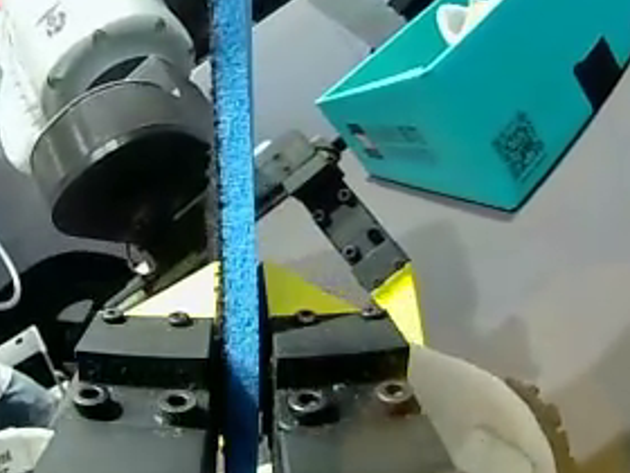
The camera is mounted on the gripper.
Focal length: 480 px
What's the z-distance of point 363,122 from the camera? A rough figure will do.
539 millimeters.

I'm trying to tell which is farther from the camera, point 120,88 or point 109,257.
Point 109,257.

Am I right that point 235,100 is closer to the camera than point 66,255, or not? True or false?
True.

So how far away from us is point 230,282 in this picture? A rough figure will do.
86 millimeters.

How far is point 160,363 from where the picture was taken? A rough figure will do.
78 millimeters.

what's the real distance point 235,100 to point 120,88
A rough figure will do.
102 millimeters.

